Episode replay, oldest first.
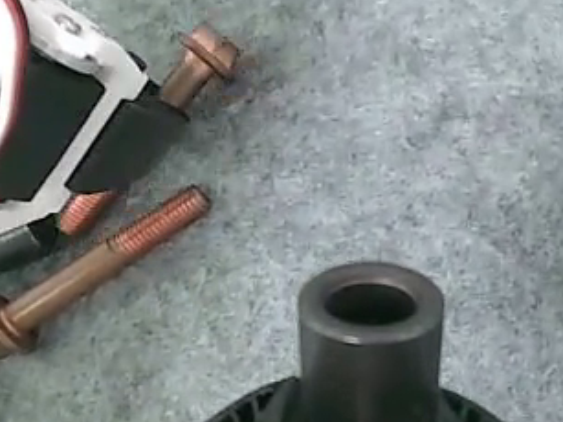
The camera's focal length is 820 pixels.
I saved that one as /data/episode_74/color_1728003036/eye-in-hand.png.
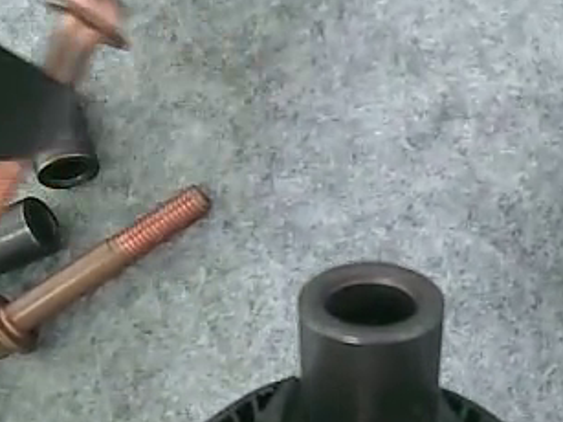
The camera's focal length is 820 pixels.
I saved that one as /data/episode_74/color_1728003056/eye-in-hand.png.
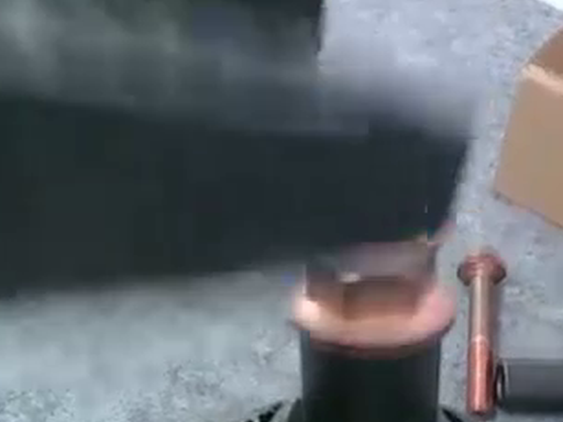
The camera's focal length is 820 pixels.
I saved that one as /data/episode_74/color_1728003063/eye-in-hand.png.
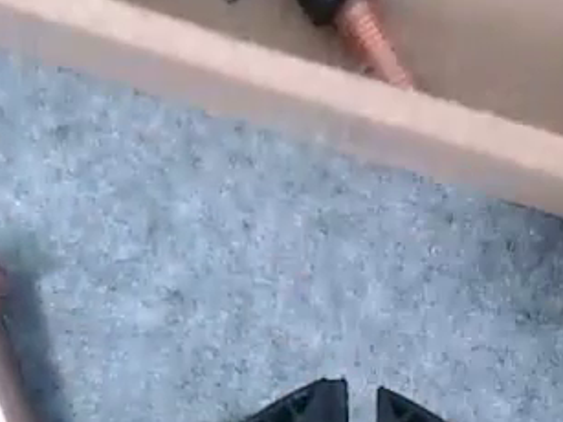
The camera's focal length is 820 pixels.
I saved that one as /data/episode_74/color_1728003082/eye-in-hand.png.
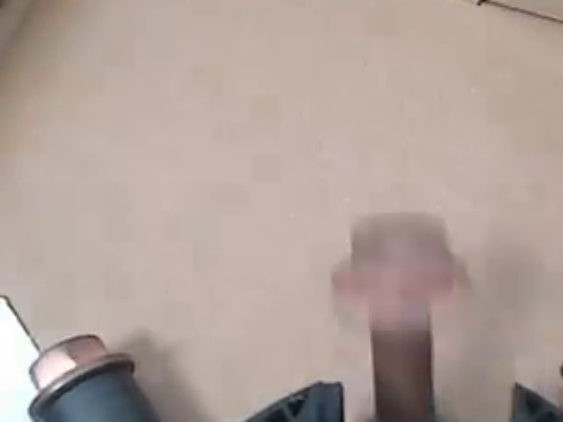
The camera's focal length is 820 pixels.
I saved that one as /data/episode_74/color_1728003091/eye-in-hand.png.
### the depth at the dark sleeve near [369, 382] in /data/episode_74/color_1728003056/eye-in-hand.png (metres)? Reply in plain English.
Depth: 0.11 meters.

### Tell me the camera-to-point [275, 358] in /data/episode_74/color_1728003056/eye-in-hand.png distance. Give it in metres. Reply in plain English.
The depth is 0.23 meters.

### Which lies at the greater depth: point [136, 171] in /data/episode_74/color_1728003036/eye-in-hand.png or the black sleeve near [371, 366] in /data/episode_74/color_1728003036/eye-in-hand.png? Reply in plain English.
That's point [136, 171] in /data/episode_74/color_1728003036/eye-in-hand.png.

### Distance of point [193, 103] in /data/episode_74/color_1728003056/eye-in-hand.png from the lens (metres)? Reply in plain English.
0.27 meters.

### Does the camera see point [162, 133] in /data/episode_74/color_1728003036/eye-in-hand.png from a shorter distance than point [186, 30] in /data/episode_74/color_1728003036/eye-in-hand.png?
yes

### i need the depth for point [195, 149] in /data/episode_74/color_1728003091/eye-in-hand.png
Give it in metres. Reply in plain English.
Point [195, 149] in /data/episode_74/color_1728003091/eye-in-hand.png sits about 0.21 meters away.

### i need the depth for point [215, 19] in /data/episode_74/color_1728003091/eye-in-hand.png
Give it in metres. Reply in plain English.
Estimated at 0.22 meters.

